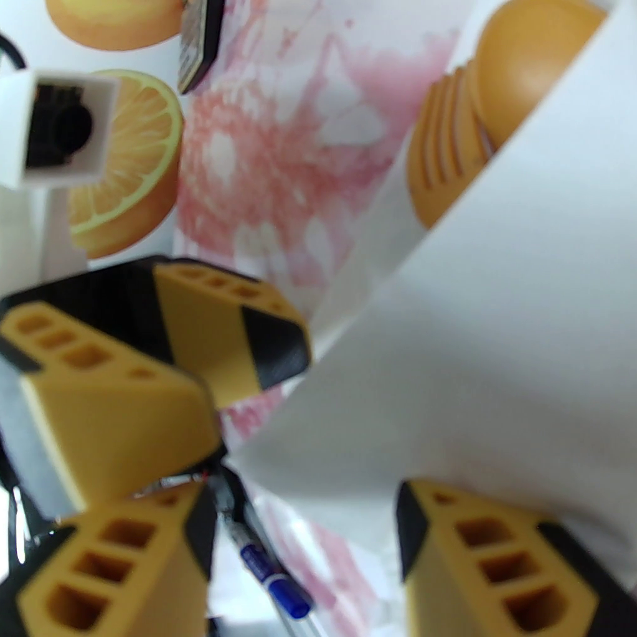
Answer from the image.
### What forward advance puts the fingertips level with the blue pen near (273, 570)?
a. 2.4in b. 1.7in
a

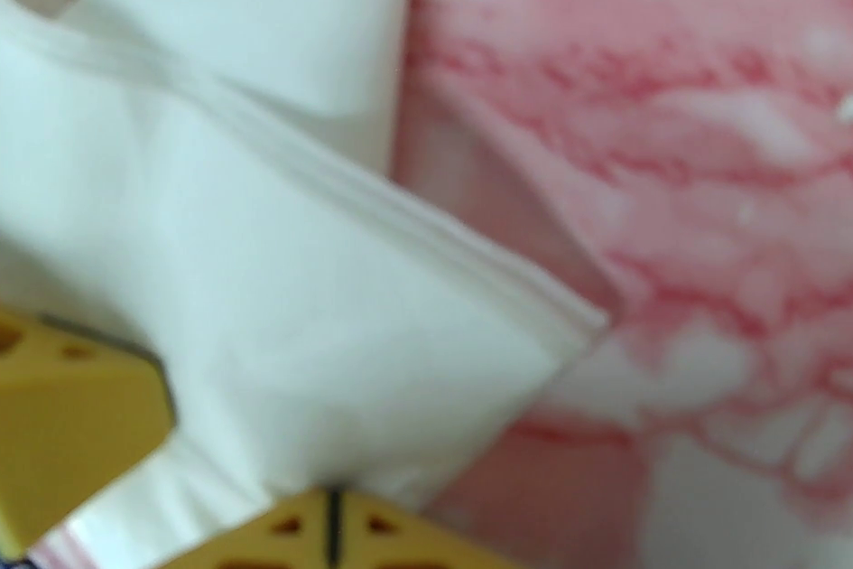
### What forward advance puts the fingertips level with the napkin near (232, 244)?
0.5in

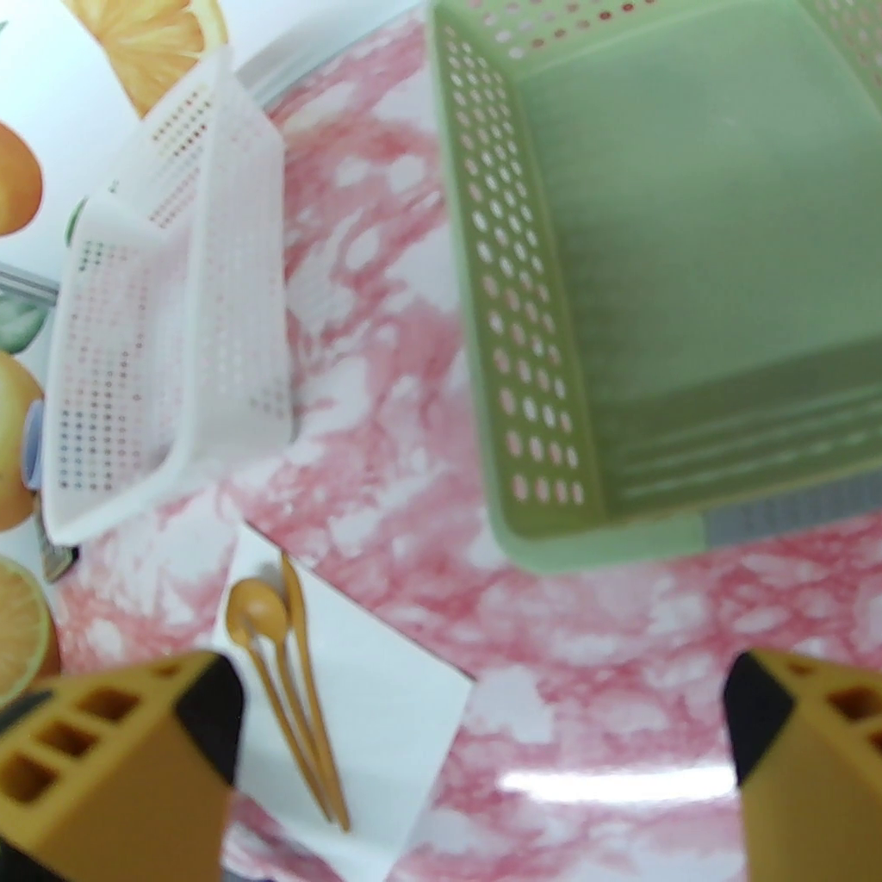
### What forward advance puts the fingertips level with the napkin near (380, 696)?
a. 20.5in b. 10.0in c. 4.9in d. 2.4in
c

